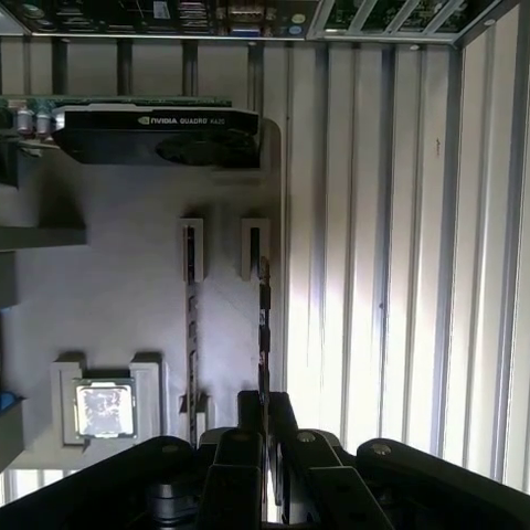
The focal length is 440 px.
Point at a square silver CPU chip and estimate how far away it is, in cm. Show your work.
Location: (104, 400)
Endpoints: (76, 409), (134, 407)
Apparent span = sqrt((134 - 76)^2 + (409 - 407)^2) = 58 px
Physical span ≈ 3.5 cm
Depth = focal length * physical span / apparent span = 440 * 3.5 / 58 = 26.6 cm
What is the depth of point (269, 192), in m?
0.259
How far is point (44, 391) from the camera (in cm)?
27.0
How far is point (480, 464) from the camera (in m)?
0.280
